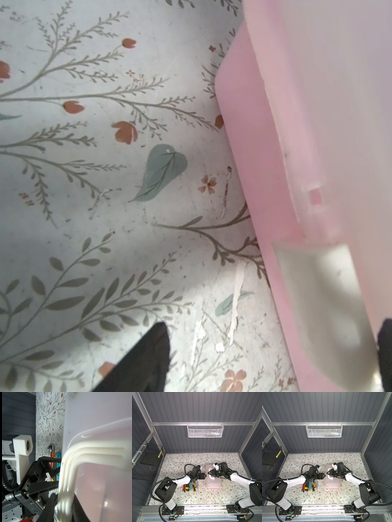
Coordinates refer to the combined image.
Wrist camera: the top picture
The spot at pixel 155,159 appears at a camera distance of 6 inches.
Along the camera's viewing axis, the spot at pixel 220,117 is 7 inches out.
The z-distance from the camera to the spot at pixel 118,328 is 6 inches.
